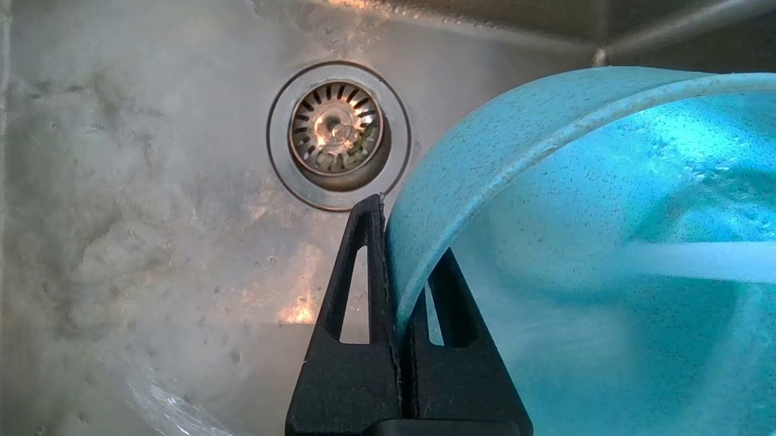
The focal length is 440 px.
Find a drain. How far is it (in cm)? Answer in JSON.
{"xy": [337, 114], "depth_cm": 34.4}
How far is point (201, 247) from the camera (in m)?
0.323
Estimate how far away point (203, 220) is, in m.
0.323
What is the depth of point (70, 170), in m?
0.297
